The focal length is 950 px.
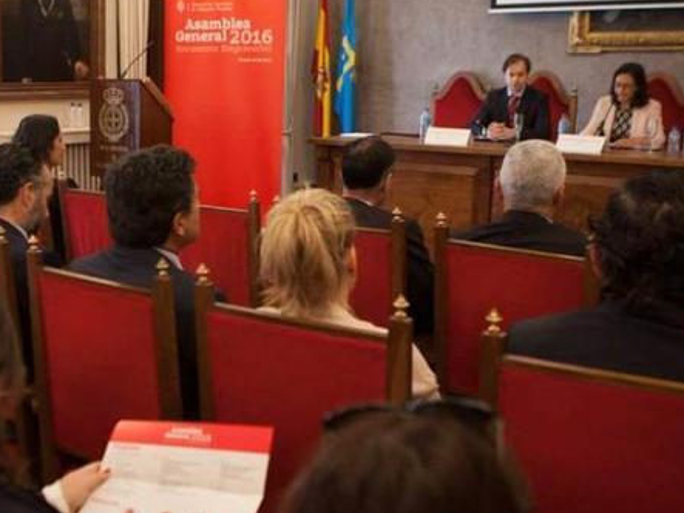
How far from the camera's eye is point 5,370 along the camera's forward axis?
1087 mm

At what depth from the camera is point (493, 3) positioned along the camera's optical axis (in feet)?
25.1

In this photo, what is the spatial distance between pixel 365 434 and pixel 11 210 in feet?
7.98

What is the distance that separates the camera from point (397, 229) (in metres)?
2.83

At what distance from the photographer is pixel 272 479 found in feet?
6.11

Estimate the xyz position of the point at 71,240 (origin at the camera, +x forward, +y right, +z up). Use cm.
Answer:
(393, -115, 7)

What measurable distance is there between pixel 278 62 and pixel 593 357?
488 cm

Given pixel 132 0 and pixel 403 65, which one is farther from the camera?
pixel 403 65

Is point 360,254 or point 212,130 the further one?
point 212,130

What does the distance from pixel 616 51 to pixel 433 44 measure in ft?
5.05

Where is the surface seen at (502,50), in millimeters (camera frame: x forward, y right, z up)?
(7755, 1250, 1628)

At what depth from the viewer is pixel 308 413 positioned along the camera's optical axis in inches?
71.6

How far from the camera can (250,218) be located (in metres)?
3.25

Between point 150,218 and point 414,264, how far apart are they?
99 cm

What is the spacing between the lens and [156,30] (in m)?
7.64

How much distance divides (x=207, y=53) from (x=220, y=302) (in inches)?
190

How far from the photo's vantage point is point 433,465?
70 cm

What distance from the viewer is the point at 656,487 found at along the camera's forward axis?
155 cm

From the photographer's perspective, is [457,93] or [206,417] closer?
[206,417]

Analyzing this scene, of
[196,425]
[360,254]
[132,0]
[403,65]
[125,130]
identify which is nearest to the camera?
[196,425]

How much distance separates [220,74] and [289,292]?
488 cm

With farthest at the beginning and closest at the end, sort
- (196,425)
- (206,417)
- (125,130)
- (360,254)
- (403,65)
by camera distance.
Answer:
(403,65) > (125,130) > (360,254) > (206,417) > (196,425)

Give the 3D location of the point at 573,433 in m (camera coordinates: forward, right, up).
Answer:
(1.59, 0.37, -0.29)
